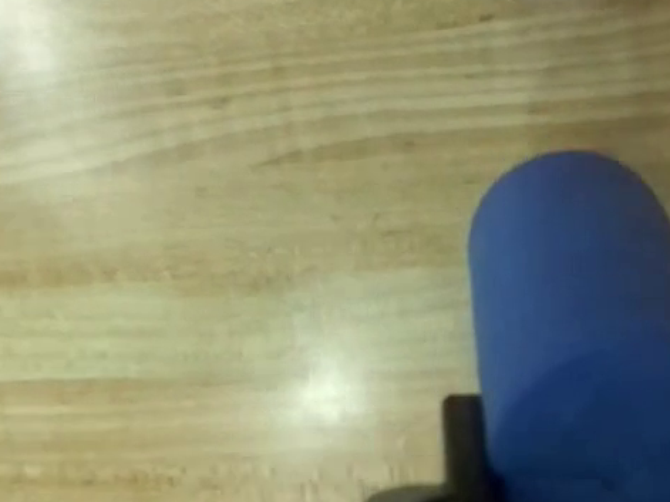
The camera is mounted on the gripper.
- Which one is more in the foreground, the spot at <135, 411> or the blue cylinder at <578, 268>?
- the blue cylinder at <578, 268>
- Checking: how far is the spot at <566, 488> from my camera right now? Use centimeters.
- ~13.3 centimeters
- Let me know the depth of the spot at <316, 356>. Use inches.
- ~9.9 inches
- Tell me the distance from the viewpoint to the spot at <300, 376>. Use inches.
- ~10.0 inches
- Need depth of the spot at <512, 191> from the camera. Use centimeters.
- ~19.6 centimeters
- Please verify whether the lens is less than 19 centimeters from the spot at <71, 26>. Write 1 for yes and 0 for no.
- 0
